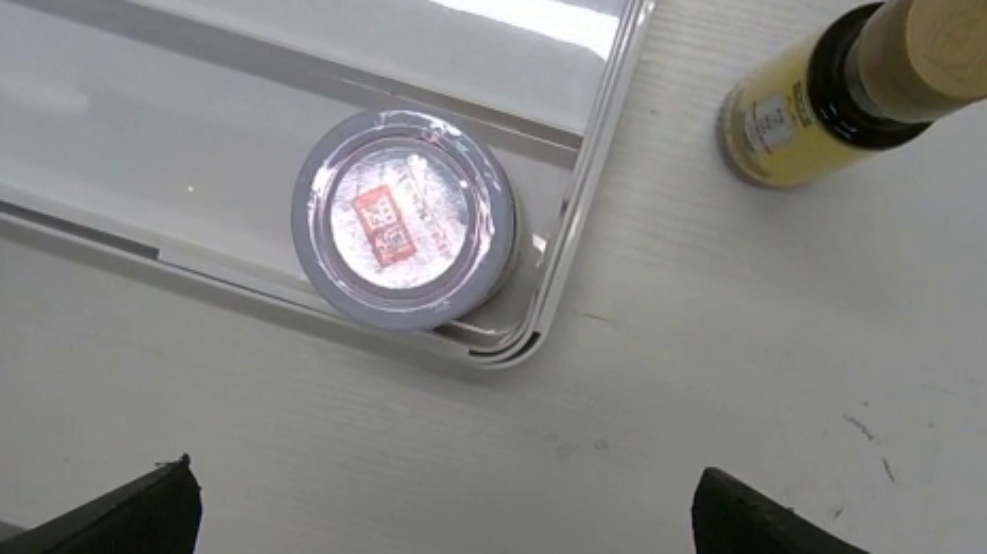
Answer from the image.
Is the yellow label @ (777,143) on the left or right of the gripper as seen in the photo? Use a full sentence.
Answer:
In this image, the yellow label @ (777,143) sits on the gripper's right.
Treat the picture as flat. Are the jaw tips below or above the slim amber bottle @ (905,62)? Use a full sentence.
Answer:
In the picture, the jaw tips are below the slim amber bottle @ (905,62).
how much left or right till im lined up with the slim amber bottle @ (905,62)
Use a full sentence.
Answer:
To be in line with the slim amber bottle @ (905,62), the fingertips should slide 9.4 cm to the right.
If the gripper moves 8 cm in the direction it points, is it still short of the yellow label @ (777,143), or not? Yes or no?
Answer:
yes
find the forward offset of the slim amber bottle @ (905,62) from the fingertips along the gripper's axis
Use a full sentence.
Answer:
The remaining forward travel before the fingers are even with the slim amber bottle @ (905,62) is 7.9 cm.
